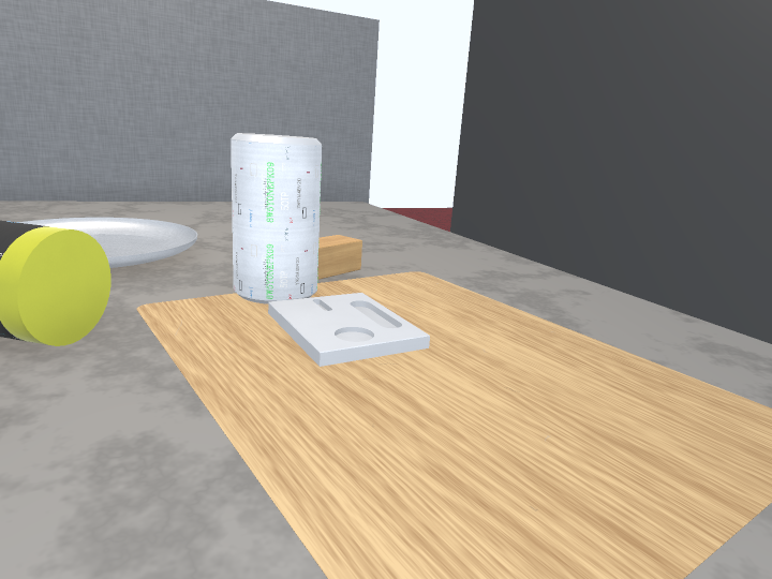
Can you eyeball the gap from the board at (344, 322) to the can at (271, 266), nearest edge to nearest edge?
approx. 12 mm
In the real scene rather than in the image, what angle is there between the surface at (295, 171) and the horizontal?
approx. 90 degrees
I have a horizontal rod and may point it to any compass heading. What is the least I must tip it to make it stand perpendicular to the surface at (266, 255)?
approx. 0 degrees
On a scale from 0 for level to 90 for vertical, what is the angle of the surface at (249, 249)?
approx. 90 degrees
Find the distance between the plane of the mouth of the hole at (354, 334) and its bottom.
approx. 3 mm
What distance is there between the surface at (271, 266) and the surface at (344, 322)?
approx. 79 mm
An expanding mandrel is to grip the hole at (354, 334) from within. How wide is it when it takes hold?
approx. 25 mm
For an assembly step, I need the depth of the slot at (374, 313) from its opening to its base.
approx. 5 mm
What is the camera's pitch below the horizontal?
approx. 17 degrees
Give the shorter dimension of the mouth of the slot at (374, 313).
approx. 16 mm
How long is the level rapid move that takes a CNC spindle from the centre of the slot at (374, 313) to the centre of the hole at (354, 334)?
approx. 42 mm
